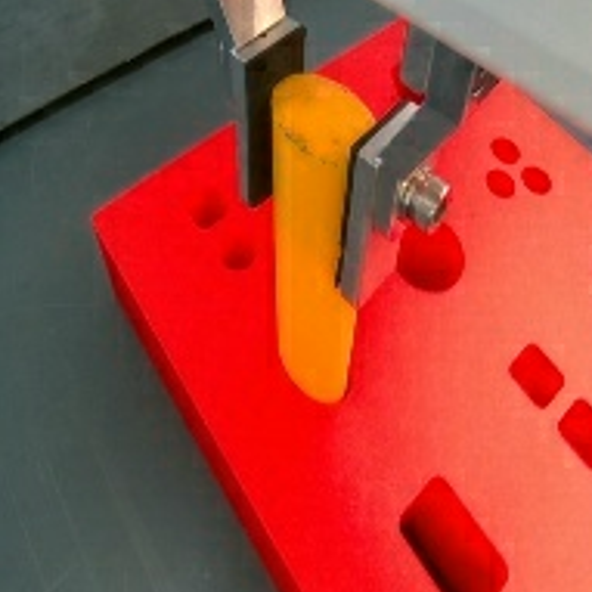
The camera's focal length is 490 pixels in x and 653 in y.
Checking pixel [354, 525] against pixel [438, 258], the farther from the camera turns out to be pixel [438, 258].
The camera is separated from pixel [475, 503] by 18 centimeters.
In this image, the depth of pixel [122, 255] is roughly 22 centimeters.
For pixel [553, 44] versus pixel [230, 447], the deeper object is pixel [230, 447].
From the lens, pixel [38, 271] is about 28 centimeters away.
The estimated distance from pixel [38, 271] to pixel [122, 255] is 9 centimeters.
